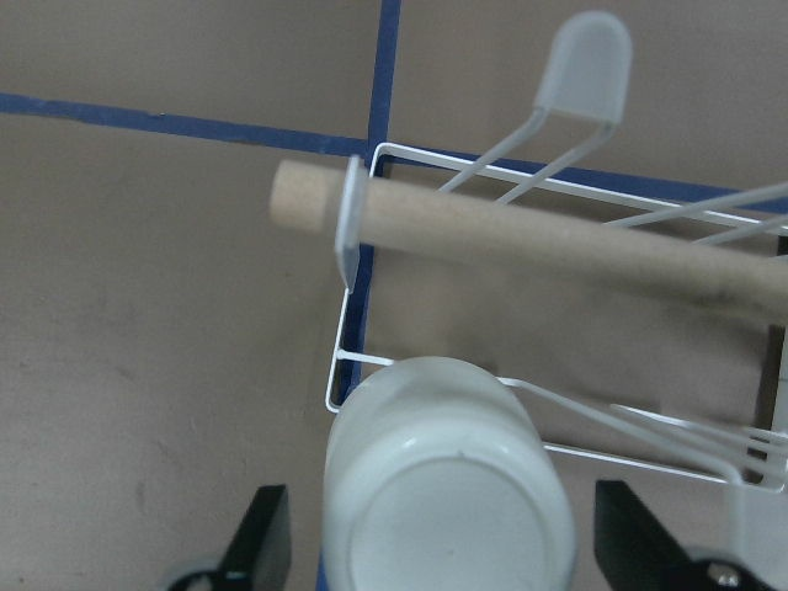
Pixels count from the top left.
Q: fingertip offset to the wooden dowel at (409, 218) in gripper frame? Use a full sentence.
In the tool frame, the wooden dowel at (409, 218) is offset from the fingertips by 9 mm left, 78 mm up and 41 mm back.

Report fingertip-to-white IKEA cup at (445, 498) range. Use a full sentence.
From the end effector fingertips to the white IKEA cup at (445, 498) it is 38 mm.

